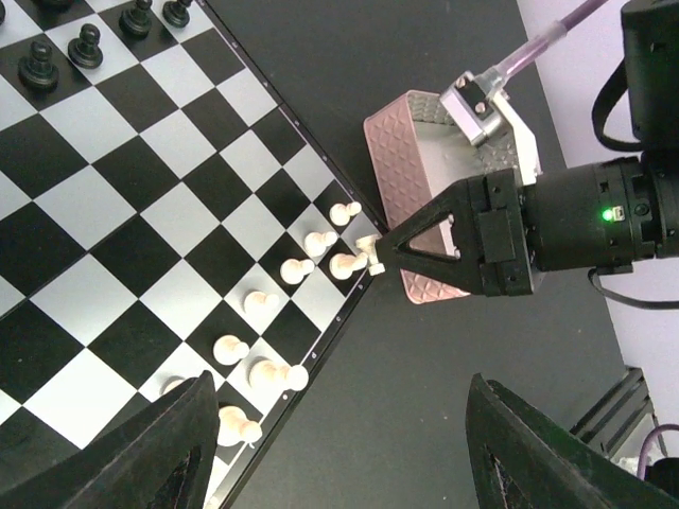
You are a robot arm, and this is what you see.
The surface at [625, 110] is how far from the camera, in m?

0.600

The surface at [487, 374] is how far from the camera, in m?

0.398

The surface at [18, 220] is how far from the camera, in m?

0.184

The surface at [420, 100] is how far from the camera, in m?

0.355

The surface at [318, 373] is how far from the camera, in m?

0.282

The surface at [2, 230] is how far from the camera, in m?

0.180

Is the surface at [434, 479] less than 0.6 m out from the lens?

Yes

I'd like to know the distance between the surface at [420, 100] and the surface at [434, 479]. Report lengths in m.

0.312

